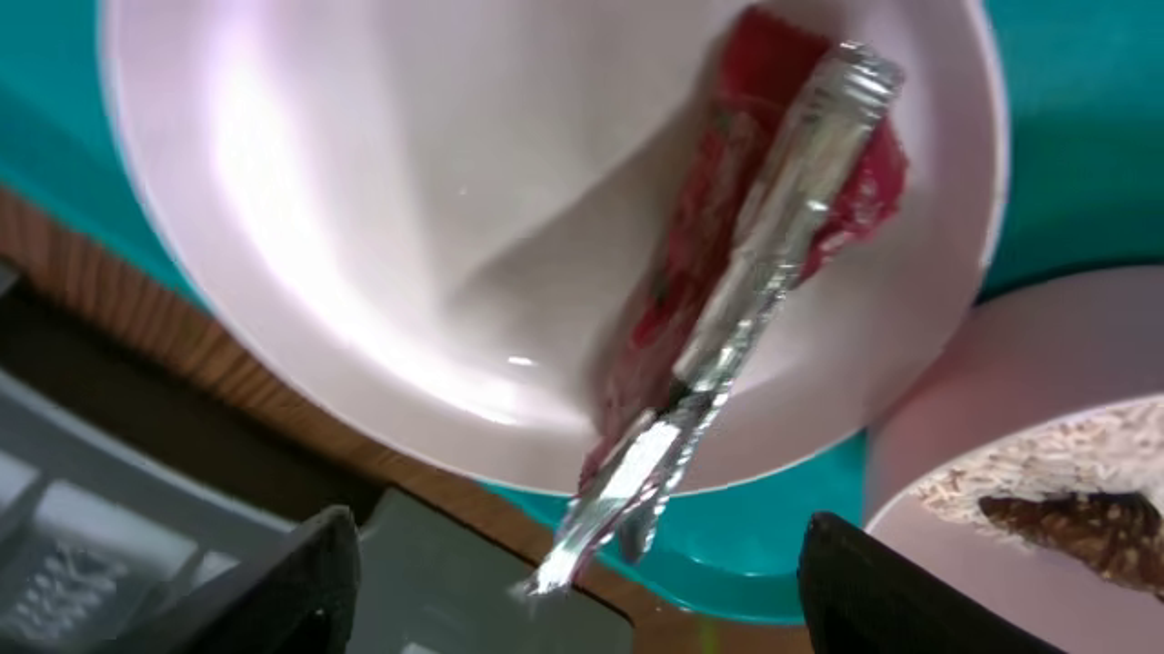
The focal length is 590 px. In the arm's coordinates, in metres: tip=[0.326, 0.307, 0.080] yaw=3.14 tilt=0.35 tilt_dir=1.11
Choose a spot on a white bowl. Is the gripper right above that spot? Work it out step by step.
White bowl: pixel (1052, 355)
Spot straight below the gripper: (628, 254)
Error right in the image ≈ 0.088 m
Error up in the image ≈ 0.006 m (measured in the arm's xy plane; from this camera angle, the point appears below the landing spot)
Image right, in the arm's axes = (cos(yaw), sin(yaw)) = (cos(3.14), sin(3.14)) = (-1.000, 0.002)
Image up, in the arm's axes = (-sin(yaw), cos(yaw)) = (-0.002, -1.000)
Move = error right * image right + error up * image up = 0.088 * (-1.000, 0.002) + 0.006 * (-0.002, -1.000) = (-0.088, -0.006) m
Target = tip + move = (0.326, 0.307) + (-0.088, -0.006) = (0.238, 0.301) m
Distance to move = sqrt((-0.088)^2 + (-0.006)^2) = 0.088 m
Lined up (within 0.02 m)? 0.088 >= 0.02, so no
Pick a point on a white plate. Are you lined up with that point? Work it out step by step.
White plate: pixel (406, 160)
Spot straight below the gripper: (628, 254)
Error right in the image ≈ -0.056 m
Error up in the image ≈ 0.022 m
Image right, in the arm's axes = (cos(yaw), sin(yaw)) = (cos(3.14), sin(3.14)) = (-1.000, 0.002)
Image up, in the arm's axes = (-sin(yaw), cos(yaw)) = (-0.002, -1.000)
Move = error right * image right + error up * image up = -0.056 * (-1.000, 0.002) + 0.022 * (-0.002, -1.000) = (0.056, -0.022) m
Target = tip + move = (0.326, 0.307) + (0.056, -0.022) = (0.382, 0.285) m
Distance to move = sqrt(0.056^2 + (-0.022)^2) = 0.060 m
Lined up (within 0.02 m)? 0.060 >= 0.02, so no
